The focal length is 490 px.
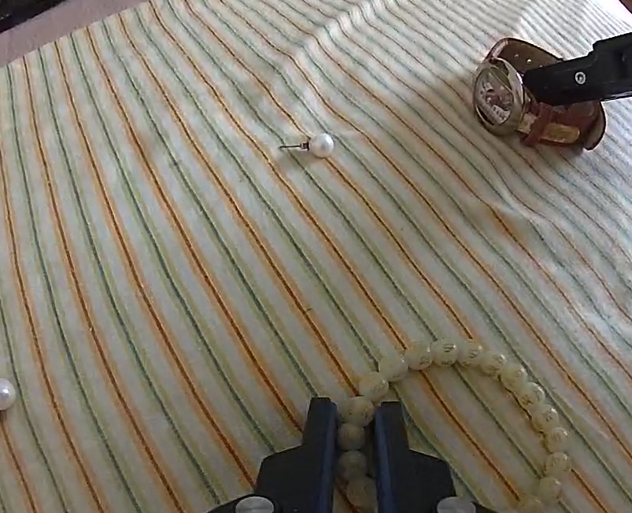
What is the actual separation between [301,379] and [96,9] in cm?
26.0

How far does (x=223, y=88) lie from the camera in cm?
19.1

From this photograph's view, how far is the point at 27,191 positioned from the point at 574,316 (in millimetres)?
197

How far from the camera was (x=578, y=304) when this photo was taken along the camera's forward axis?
0.140 meters

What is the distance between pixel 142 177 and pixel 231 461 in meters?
0.101

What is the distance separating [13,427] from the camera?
110 mm

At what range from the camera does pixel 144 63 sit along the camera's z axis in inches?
7.95

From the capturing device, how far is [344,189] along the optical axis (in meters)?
0.160

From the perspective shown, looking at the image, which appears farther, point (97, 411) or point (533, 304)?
point (533, 304)

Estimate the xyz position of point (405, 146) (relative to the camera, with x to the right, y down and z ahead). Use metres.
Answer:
(0.033, -0.041, 0.174)

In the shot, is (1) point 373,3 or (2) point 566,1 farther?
(2) point 566,1

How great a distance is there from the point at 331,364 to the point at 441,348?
31mm

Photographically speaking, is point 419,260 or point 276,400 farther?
point 419,260

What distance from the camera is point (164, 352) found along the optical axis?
126mm

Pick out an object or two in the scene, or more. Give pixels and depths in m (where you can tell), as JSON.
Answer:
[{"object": "striped cloth", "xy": [191, 236], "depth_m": 0.148}, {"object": "cream bead bracelet", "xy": [515, 383]}]

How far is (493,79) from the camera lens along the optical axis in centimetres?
18.2

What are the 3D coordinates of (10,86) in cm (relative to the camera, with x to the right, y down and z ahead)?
(-15.3, -8.7, 19.7)

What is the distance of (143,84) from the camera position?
19.2 centimetres
